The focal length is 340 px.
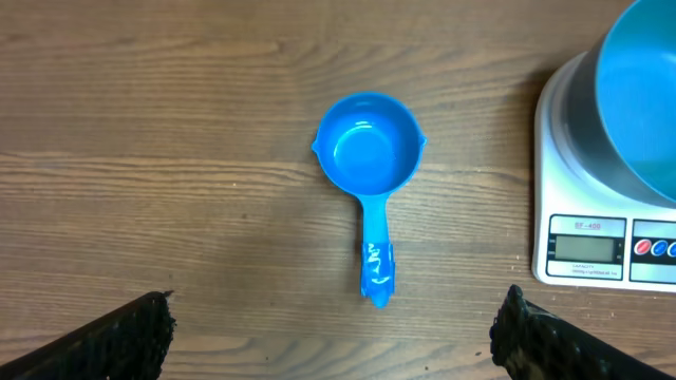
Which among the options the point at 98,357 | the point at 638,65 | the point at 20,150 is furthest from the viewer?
the point at 20,150

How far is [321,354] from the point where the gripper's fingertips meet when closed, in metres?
0.243

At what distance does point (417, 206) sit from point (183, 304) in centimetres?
23.6

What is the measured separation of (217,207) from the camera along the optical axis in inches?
12.75

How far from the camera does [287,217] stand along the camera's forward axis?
1.060 feet

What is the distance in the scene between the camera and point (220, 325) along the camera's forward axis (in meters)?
0.311

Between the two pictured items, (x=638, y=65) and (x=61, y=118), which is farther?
(x=61, y=118)

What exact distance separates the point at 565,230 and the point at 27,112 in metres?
0.522

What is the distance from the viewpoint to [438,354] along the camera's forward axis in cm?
31.0

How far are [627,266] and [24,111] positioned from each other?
1.928 feet

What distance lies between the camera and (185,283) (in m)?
0.315

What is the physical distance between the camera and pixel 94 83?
33.8 cm

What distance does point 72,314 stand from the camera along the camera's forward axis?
0.311 metres

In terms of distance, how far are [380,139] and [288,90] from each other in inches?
4.06

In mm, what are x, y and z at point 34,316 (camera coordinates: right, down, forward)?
(-279, 115, 311)

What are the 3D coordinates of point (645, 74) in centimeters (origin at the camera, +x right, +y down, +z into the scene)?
(26.8, -10.2, 29.7)

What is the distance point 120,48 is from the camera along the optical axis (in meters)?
0.343

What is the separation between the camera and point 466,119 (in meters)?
0.336

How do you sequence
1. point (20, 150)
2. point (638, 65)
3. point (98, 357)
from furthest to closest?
point (20, 150) > point (638, 65) > point (98, 357)

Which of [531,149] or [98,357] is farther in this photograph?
[531,149]

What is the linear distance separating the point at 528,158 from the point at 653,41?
13.0 cm

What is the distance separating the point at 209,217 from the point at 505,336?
0.283 meters

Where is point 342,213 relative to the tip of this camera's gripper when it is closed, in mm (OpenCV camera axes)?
(4, -12, 229)

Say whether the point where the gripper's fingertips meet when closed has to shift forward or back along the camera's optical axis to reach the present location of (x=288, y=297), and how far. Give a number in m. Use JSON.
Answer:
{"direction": "forward", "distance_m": 0.219}

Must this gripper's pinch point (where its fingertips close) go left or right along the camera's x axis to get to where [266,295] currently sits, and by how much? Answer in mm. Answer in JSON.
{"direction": "left", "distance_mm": 66}

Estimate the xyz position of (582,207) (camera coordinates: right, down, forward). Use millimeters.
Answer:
(217, 15, 304)
